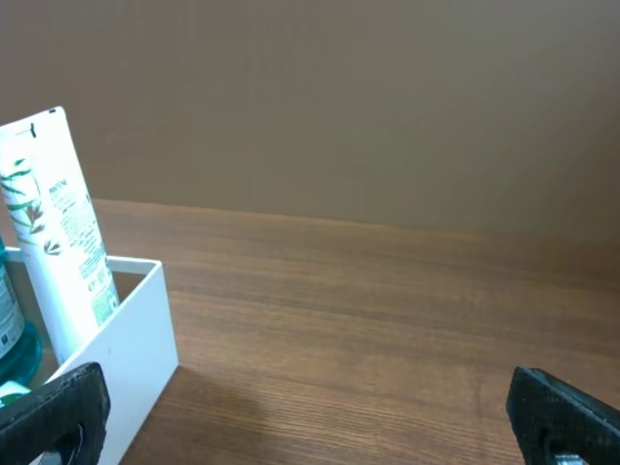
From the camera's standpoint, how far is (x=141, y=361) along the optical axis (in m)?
0.290

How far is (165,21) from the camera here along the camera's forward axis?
1.793ft

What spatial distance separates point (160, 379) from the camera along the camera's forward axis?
32.3cm

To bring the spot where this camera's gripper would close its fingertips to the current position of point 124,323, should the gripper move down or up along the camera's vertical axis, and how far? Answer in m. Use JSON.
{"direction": "down", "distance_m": 0.023}

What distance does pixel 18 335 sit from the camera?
316 millimetres

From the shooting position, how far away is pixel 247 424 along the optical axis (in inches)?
11.98

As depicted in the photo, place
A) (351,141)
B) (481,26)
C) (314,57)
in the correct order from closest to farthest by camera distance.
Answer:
(481,26), (314,57), (351,141)

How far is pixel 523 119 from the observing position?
50.7cm

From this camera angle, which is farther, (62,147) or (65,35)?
(65,35)

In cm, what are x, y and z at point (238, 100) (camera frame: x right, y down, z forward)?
(-9.7, -18.1, 57.4)

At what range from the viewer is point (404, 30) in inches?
19.32

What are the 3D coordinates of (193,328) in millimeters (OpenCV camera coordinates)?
(-111, 91, 400)

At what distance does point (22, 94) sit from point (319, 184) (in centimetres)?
47.7

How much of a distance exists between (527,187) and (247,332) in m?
0.406

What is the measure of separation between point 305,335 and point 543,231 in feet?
1.246

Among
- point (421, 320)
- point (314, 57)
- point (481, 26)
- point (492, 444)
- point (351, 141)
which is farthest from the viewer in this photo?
point (351, 141)

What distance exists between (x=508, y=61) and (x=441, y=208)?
0.201 metres

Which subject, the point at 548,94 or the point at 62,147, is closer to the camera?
the point at 62,147

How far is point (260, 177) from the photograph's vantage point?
0.621 metres

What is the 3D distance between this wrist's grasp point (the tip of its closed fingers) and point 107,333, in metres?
0.197

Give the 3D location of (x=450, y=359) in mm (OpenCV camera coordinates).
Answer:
(123, 111, 363)

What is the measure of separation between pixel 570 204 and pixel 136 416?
0.552 m

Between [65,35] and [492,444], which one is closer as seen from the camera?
[492,444]

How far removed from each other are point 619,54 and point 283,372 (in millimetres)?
495

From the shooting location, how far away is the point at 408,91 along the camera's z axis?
522mm

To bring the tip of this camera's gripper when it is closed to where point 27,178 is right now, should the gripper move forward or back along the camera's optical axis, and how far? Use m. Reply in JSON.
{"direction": "forward", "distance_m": 0.134}

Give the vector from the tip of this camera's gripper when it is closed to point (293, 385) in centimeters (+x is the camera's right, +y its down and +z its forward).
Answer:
(-1.5, 8.9, 24.3)
